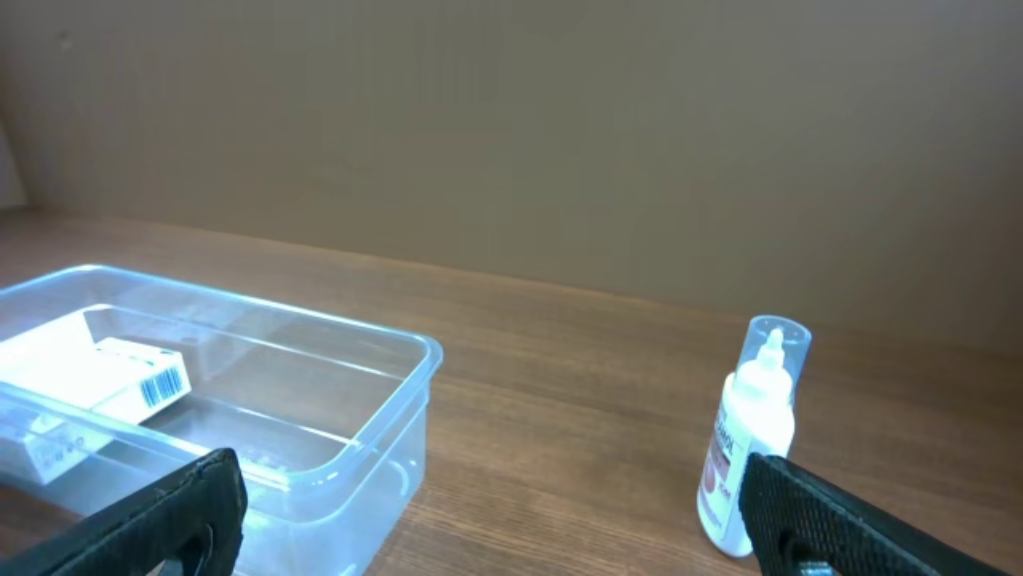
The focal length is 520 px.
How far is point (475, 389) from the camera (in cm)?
44.1
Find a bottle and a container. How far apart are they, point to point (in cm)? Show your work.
Bottle: at (755, 424), depth: about 26.6 cm
Container: at (307, 397), depth: about 37.1 cm
Offset in the image plane: about 27.1 cm
Depth offset = 37.1 - 26.6 = 10.5 cm
Total distance = sqrt(offset in the image plane^2 + depth offset^2) = sqrt(27.1^2 + 10.5^2) = 29.1 cm
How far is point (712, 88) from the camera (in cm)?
51.7
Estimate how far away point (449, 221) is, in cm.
66.2
